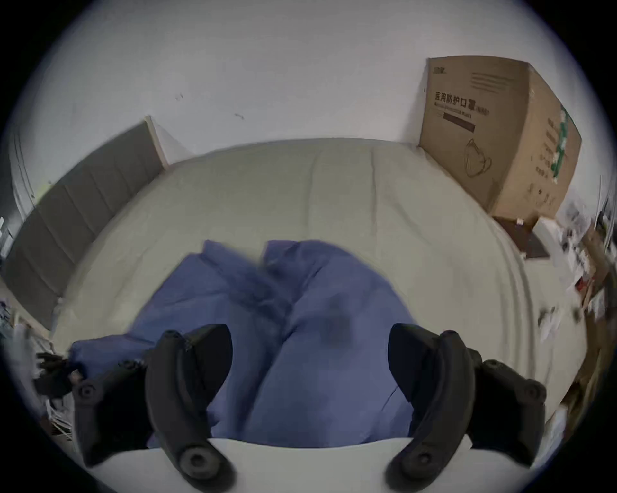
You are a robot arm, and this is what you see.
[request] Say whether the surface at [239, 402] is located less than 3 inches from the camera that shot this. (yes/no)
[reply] No
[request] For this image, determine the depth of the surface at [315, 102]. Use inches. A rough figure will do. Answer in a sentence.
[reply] The surface at [315, 102] is at a depth of 27 inches.
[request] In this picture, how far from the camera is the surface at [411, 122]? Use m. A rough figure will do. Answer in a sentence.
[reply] The distance between the lens and the surface at [411, 122] is 0.68 meters.
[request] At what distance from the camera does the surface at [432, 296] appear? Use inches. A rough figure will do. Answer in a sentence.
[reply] The distance from the camera to the surface at [432, 296] is 9 inches.
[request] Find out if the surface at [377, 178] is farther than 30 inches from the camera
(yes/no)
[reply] No
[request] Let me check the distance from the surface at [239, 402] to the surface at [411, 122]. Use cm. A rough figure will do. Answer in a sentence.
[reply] The straight-line distance between the surface at [239, 402] and the surface at [411, 122] is 113 centimeters.
